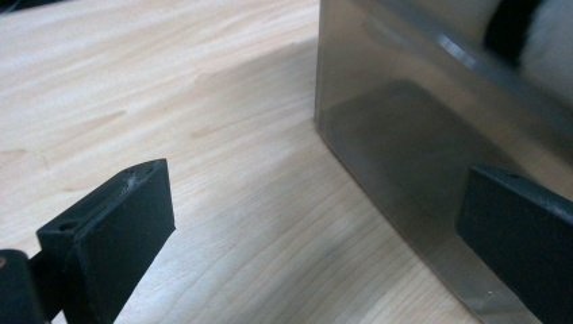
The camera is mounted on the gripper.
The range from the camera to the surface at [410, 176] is 156 mm.
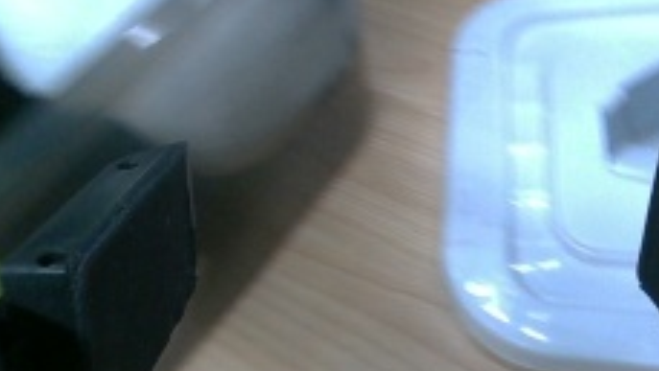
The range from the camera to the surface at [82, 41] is 161 mm.
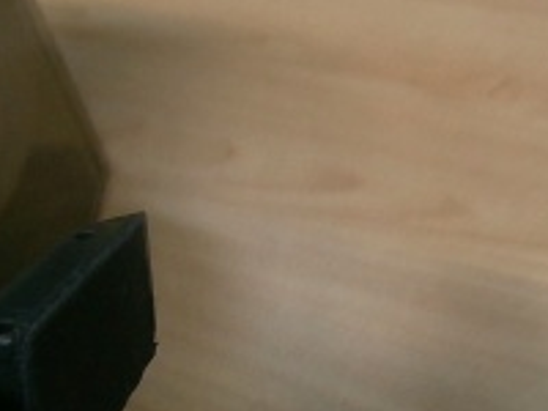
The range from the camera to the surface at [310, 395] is 165 mm.
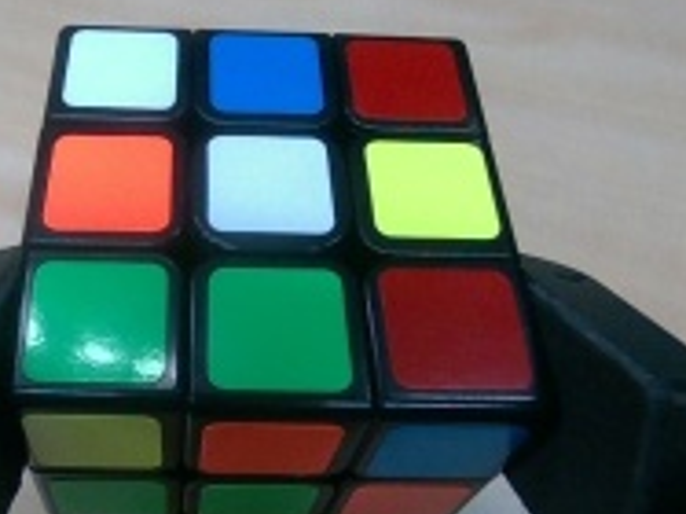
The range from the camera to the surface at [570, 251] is 198 mm.
